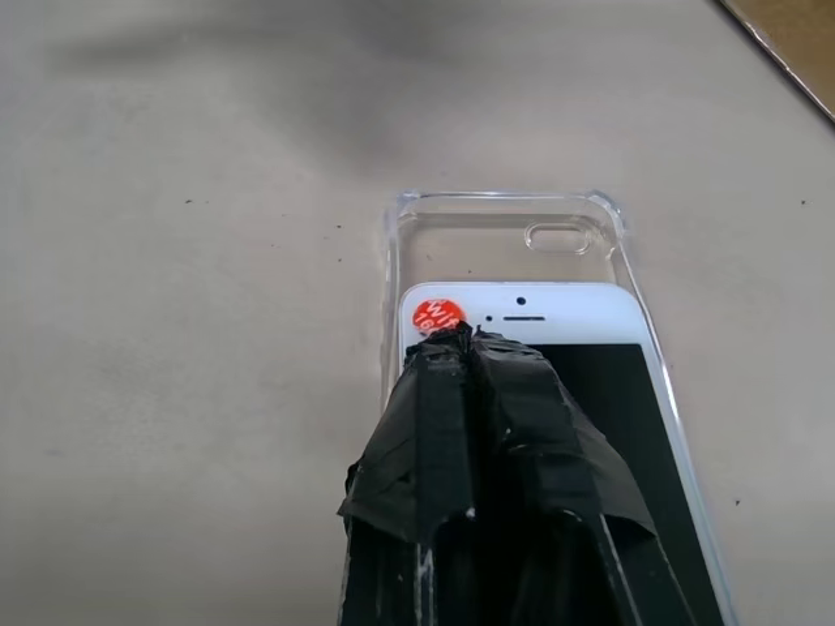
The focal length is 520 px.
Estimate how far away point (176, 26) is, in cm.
15.2
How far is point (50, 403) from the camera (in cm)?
10.7
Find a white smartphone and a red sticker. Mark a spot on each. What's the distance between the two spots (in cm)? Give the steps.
White smartphone: at (574, 321), depth ≈ 11.7 cm
Red sticker: at (433, 316), depth ≈ 11.4 cm
Gap across the image ≈ 3.2 cm
Depth gap = 11.7 − 11.4 = 0.3 cm
Distance = √(gap across the image² + depth gap²) = √(3.2² + 0.3²) = 3.2 cm
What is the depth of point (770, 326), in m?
0.13
